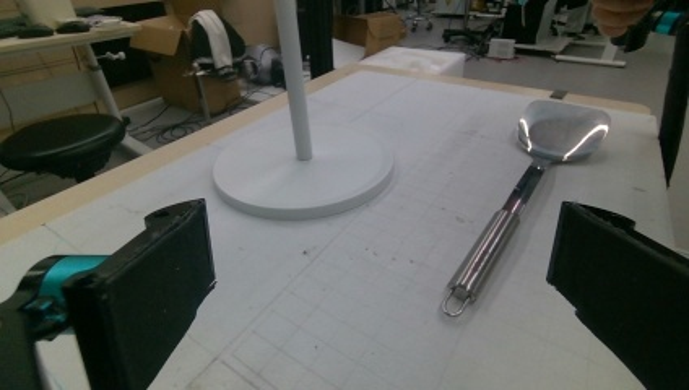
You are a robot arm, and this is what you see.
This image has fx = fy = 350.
Which is nearer to the camera, would you say: point (x=75, y=93) or point (x=597, y=85)?
point (x=75, y=93)
Which is nearer to the camera, would you say: point (x=426, y=43) or point (x=307, y=137)?
point (x=307, y=137)
Which is nearer to the camera, would you say: point (x=631, y=184) or point (x=553, y=132)?
point (x=631, y=184)
Depth estimate for point (x=238, y=160), please. Use centimetres.
41.5
How much is the distance from point (x=631, y=184) to point (x=426, y=43)? Use centimetres.
358.5
Next, the distance between point (x=597, y=85) and point (x=307, y=137). Use centimetres.
296.8
